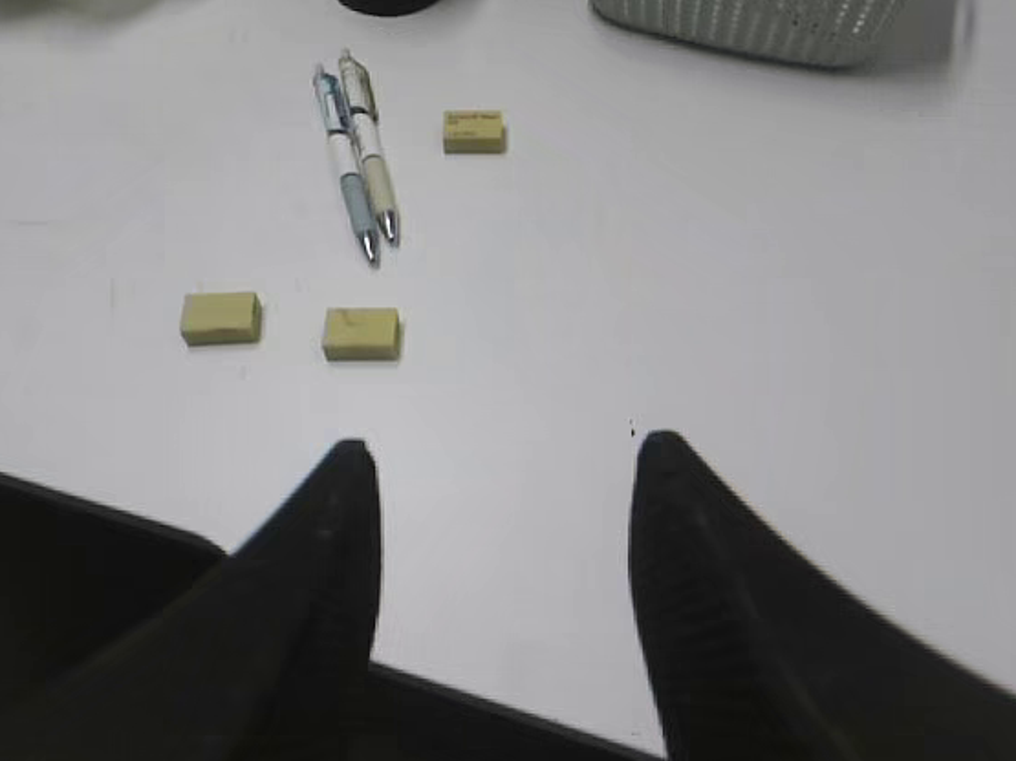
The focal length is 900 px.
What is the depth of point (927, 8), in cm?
53.1
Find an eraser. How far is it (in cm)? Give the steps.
Location: (215, 319)
Opposite edges: (182, 319), (260, 319)
Apparent size = 260 - 182 = 78 px
Actual size ≈ 3.3 cm
Depth = focal length · actual size / apparent size = 900 · 3.3 / 78 = 38.1 cm
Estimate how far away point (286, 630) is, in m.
0.075
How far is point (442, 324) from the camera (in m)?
0.402
